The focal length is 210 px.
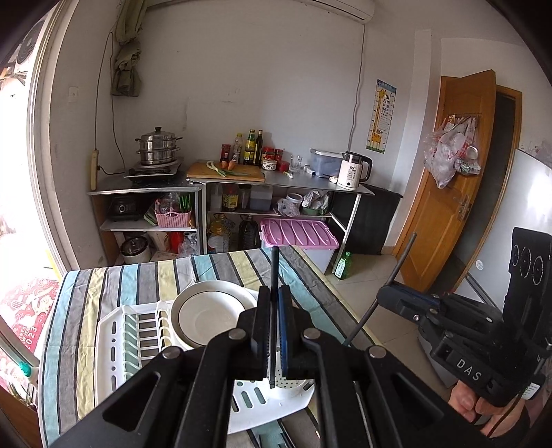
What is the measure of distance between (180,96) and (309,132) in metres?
0.998

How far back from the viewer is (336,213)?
1691 millimetres

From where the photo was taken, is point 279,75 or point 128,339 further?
point 279,75

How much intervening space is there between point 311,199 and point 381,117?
1.025 m

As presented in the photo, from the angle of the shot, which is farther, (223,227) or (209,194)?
(223,227)

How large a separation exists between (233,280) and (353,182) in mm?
1079

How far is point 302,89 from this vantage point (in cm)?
128.5

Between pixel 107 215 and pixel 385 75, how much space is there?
96.69 inches

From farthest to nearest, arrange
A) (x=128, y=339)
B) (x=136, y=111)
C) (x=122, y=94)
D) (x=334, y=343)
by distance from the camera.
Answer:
(x=136, y=111), (x=122, y=94), (x=128, y=339), (x=334, y=343)

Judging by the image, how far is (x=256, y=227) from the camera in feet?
5.419

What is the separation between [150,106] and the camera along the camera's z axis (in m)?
1.107

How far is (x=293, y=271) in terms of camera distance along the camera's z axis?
1.873 ft

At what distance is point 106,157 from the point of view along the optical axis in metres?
0.999

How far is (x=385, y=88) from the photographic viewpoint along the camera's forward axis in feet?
4.372

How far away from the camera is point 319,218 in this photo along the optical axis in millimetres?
1751

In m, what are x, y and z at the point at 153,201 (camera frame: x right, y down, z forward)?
(-0.755, -0.225, 1.184)

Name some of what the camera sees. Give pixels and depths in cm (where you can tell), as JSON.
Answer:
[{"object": "white kettle", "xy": [352, 171], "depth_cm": 122.9}, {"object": "red mat", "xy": [24, 312]}]

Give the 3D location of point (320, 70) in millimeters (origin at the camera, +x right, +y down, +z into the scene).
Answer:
(364, -1263, 1217)
